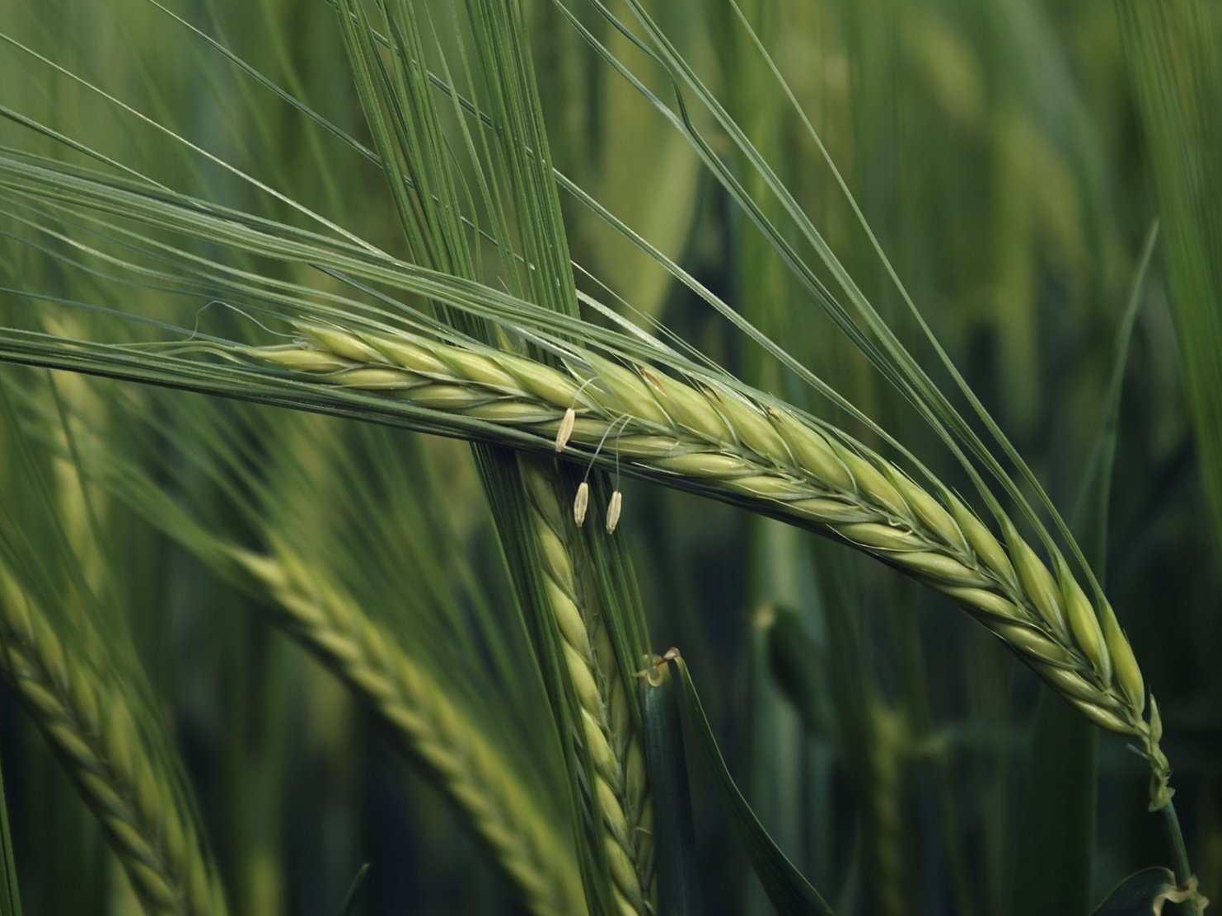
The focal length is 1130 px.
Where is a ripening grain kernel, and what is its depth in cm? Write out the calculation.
Pixel: (1083, 623)
Endpoints: (1059, 562), (1107, 684)
Size in the image = √((1107 - 1059)² + (684 - 562)²) = 131 px
Real size ≈ 1.1 cm
Depth = focal length · real size / size in the image = 1130 · 1.1 / 131 = 9.5 cm
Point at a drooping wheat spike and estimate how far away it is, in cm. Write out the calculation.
Pixel: (769, 483)
Endpoints: (237, 350), (1130, 647)
Size in the image = √((1130 - 237)² + (647 - 350)²) = 941 px
Real size ≈ 7.7 cm
Depth = focal length · real size / size in the image = 1130 · 7.7 / 941 = 9.2 cm
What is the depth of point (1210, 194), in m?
0.124
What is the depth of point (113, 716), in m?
0.121
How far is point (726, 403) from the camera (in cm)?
9.2
